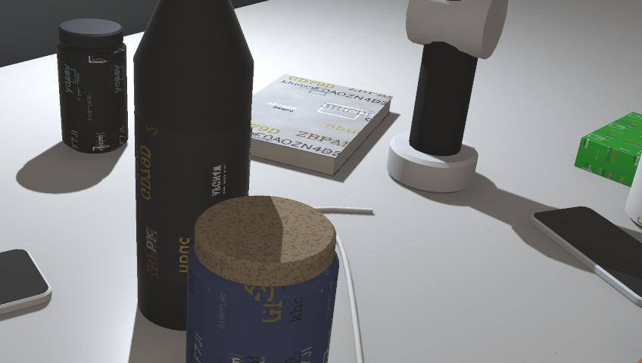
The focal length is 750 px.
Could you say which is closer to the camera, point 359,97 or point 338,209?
point 338,209

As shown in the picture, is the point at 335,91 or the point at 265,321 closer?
the point at 265,321

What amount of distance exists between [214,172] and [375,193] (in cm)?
29.7

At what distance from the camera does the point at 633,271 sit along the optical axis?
2.102 ft

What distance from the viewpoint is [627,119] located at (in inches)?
35.85

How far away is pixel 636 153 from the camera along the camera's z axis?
0.814 m

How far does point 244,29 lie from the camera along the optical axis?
126.0cm

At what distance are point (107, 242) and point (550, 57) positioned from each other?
0.910 meters

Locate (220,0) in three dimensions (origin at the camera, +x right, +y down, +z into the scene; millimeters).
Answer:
(-60, -109, 451)

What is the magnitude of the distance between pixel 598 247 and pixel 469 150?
0.169 metres

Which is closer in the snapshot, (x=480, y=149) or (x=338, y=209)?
(x=338, y=209)

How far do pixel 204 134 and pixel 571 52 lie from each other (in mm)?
1020

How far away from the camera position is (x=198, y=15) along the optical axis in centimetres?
44.4

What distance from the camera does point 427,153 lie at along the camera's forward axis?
76.1 centimetres

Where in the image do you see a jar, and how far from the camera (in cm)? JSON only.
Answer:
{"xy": [92, 85], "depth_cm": 73.3}

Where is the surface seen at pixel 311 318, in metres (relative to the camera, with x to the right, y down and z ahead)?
(-0.005, 0.074, 0.409)

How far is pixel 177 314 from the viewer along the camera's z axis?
0.520 meters

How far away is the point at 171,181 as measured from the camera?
47.5 cm
